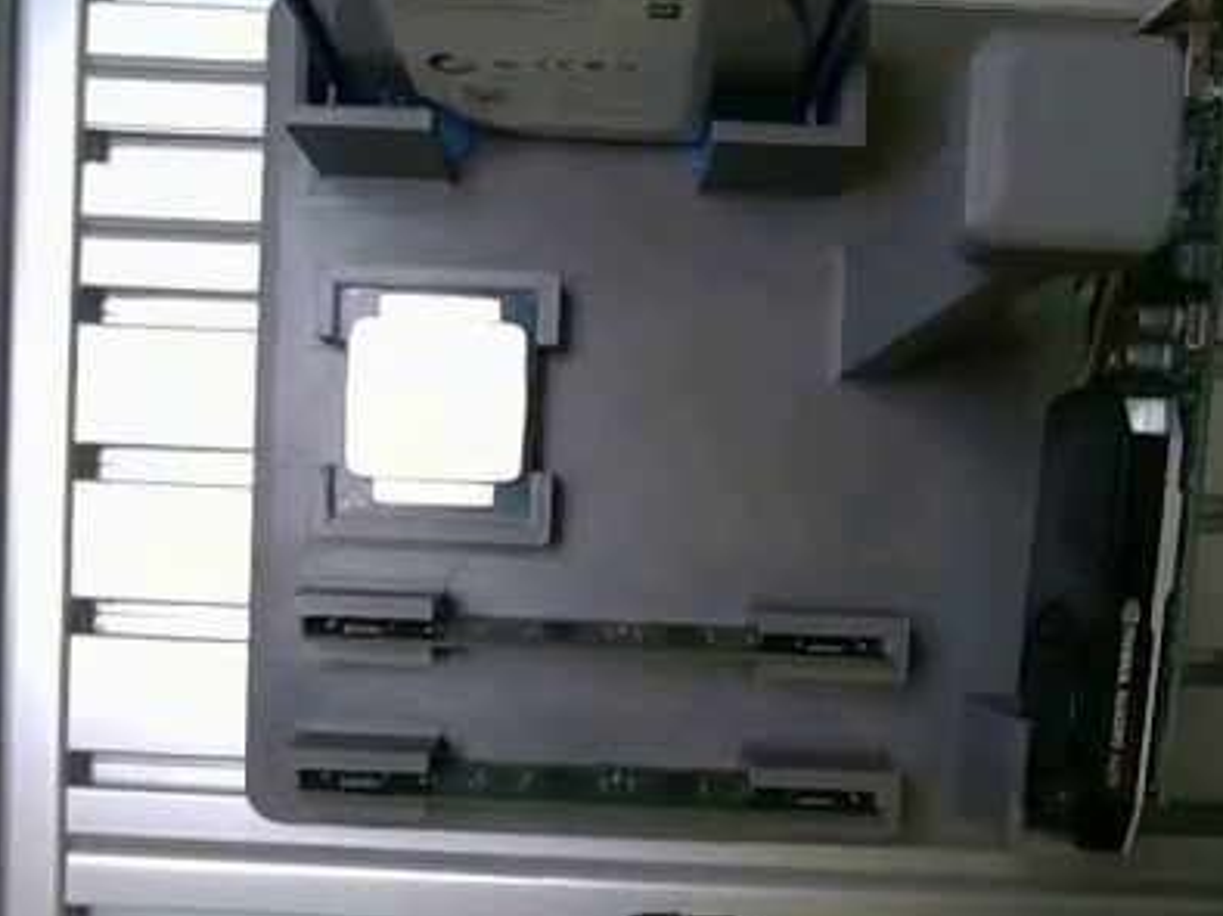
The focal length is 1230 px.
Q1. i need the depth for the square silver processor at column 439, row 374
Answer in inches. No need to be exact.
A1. 11 inches

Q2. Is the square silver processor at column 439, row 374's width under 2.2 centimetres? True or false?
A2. False

